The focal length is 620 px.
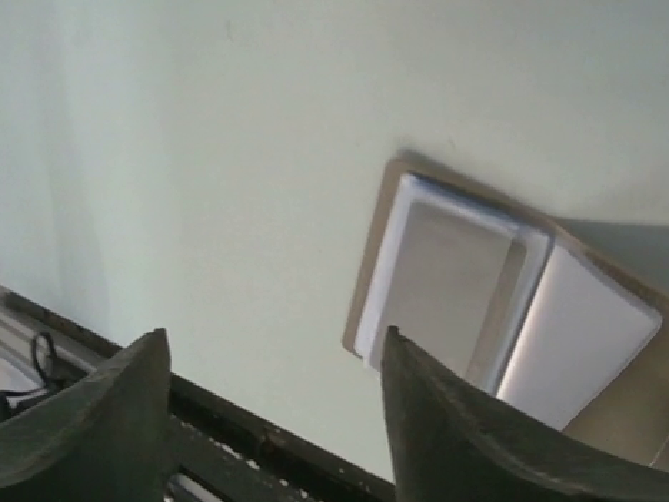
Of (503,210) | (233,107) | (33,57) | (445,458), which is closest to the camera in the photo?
(445,458)

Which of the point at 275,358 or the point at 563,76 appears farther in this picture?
the point at 275,358

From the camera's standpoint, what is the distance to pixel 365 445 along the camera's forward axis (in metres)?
0.332

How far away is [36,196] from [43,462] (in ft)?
1.924

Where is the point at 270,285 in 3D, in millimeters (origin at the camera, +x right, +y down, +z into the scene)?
(-39, 21, 366)

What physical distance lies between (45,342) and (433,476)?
0.595m

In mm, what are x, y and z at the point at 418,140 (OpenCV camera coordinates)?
(36, -49, 282)

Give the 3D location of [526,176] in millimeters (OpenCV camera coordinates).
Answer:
(74, -29, 250)

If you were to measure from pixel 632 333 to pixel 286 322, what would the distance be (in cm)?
18.9

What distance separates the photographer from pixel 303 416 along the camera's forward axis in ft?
1.193

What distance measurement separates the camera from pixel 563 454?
8.0 cm

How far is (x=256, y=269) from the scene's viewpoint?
1.220ft

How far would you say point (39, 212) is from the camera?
59.2 centimetres

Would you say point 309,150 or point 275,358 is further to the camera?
point 275,358

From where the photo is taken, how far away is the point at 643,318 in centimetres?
22.6

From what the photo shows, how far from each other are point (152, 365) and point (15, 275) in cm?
63.6

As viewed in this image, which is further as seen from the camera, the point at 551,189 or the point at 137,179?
the point at 137,179

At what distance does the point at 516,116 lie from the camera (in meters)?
0.249

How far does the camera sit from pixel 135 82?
43.3 centimetres

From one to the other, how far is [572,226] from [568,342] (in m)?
0.044

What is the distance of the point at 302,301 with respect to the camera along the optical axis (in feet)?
1.142

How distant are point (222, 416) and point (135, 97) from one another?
0.238 metres

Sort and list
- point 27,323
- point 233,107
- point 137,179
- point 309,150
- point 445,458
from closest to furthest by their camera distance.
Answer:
point 445,458
point 309,150
point 233,107
point 137,179
point 27,323
